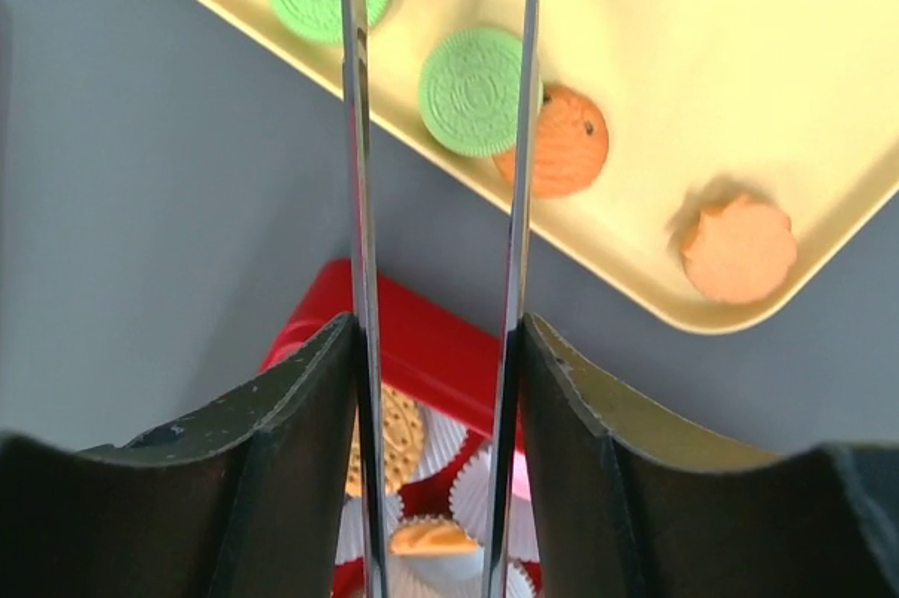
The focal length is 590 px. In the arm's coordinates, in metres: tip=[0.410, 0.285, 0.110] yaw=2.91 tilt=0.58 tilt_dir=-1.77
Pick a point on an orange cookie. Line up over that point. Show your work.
Orange cookie: pixel (404, 433)
Going straight down, the gripper lands at: (445, 230)
Gap right in the picture ≈ -0.016 m
Gap up in the picture ≈ -0.084 m
Picture right, in the arm's axes = (cos(yaw), sin(yaw)) = (cos(2.91), sin(2.91)) = (-0.973, 0.230)
Picture up, in the arm's axes = (-sin(yaw), cos(yaw)) = (-0.230, -0.973)
Move = gap right × picture right + gap up × picture up = -0.016 × (-0.973, 0.230) + (-0.084) × (-0.230, -0.973) = (0.035, 0.078) m
New position = tip + move = (0.410, 0.285) + (0.035, 0.078) = (0.445, 0.363) m
Length of the move = √(0.035² + 0.078²) = 0.085 m
Lined up to begin with (within 0.02 m)? 0.085 ≥ 0.02, so no
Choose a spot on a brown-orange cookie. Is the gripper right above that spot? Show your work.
Brown-orange cookie: pixel (573, 140)
Going straight down, the gripper lands at: (445, 230)
Gap right in the picture ≈ 0.047 m
Gap up in the picture ≈ 0.038 m
Picture right, in the arm's axes = (cos(yaw), sin(yaw)) = (cos(2.91), sin(2.91)) = (-0.973, 0.230)
Picture up, in the arm's axes = (-sin(yaw), cos(yaw)) = (-0.230, -0.973)
Move = gap right × picture right + gap up × picture up = 0.047 × (-0.973, 0.230) + 0.038 × (-0.230, -0.973) = (-0.054, -0.026) m
New position = tip + move = (0.410, 0.285) + (-0.054, -0.026) = (0.356, 0.259) m
Length of the move = √((-0.054)² + (-0.026)²) = 0.060 m
Lined up (within 0.02 m)? 0.060 ≥ 0.02, so no
